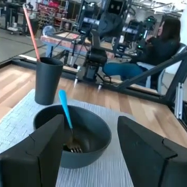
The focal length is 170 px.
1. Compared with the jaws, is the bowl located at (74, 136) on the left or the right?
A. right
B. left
B
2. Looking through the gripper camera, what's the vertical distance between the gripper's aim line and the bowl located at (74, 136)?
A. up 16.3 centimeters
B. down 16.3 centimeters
B
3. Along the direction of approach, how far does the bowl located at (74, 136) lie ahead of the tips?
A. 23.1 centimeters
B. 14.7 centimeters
A
